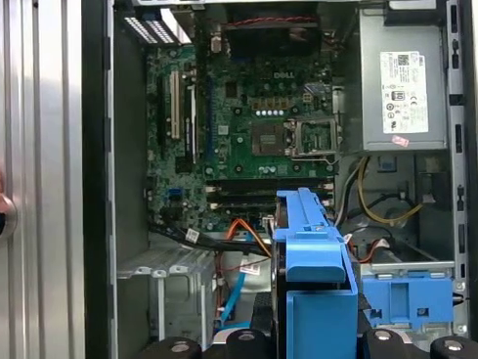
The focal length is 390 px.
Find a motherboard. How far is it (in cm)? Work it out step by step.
Location: (241, 131)
Endpoints: (148, 137), (339, 137)
Apparent size = 339 - 148 = 191 px
Actual size ≈ 24.8 cm
Distance = focal length · actual size / apparent size = 390 · 24.8 / 191 = 50.6 cm
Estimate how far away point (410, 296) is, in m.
0.347
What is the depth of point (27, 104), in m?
0.526
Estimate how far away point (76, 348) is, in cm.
51.7
